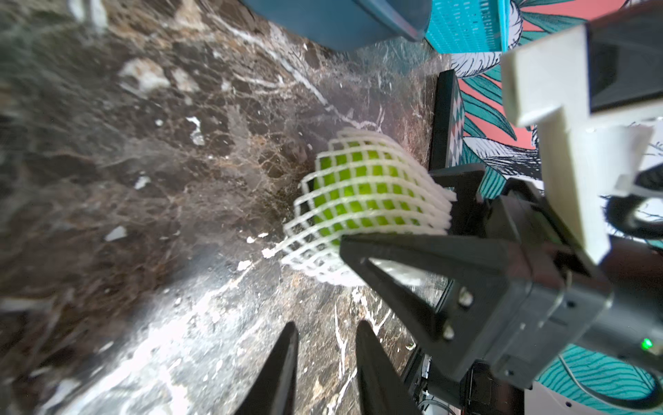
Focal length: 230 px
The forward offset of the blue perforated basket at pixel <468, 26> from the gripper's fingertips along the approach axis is 30.6 cm.
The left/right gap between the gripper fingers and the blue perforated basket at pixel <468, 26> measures 18.8 cm to the right.
